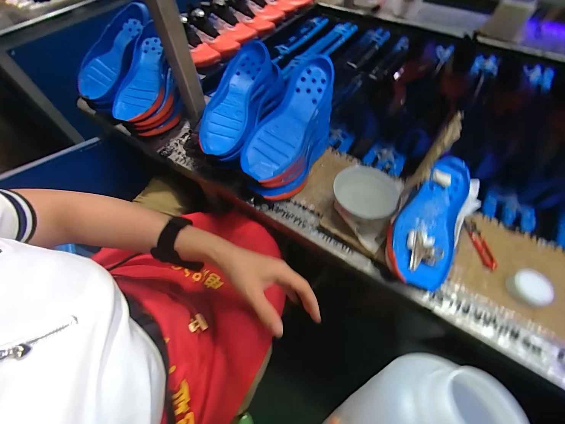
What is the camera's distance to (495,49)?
0.858 meters

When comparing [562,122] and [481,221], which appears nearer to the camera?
[481,221]

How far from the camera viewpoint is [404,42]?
90.5 centimetres

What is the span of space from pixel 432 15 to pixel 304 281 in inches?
48.53

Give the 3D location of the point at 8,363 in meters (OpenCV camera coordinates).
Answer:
(-0.173, 0.096, 0.153)

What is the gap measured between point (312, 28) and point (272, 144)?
914 mm

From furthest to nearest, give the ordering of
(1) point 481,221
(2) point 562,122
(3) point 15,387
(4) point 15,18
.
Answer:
1. (4) point 15,18
2. (2) point 562,122
3. (1) point 481,221
4. (3) point 15,387

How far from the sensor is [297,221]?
0.476 m

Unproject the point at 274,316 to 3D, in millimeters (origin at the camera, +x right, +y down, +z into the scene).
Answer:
(-9, 124, 287)

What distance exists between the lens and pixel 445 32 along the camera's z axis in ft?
2.904

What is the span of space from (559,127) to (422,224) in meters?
0.545

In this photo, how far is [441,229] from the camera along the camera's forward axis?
39.2 cm

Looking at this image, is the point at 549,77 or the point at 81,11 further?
the point at 81,11

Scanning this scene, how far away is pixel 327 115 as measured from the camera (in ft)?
1.682

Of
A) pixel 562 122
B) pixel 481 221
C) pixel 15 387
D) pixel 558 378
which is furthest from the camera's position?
pixel 562 122

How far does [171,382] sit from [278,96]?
521 mm

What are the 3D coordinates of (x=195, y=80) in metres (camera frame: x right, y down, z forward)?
(-0.220, -0.333, 0.613)

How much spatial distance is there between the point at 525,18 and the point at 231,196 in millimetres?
1143

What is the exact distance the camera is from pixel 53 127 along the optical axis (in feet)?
5.245

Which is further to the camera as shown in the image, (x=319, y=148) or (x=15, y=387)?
(x=319, y=148)

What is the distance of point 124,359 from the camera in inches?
7.47

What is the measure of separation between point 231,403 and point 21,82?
1.646m

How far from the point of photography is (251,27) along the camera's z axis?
0.865 meters
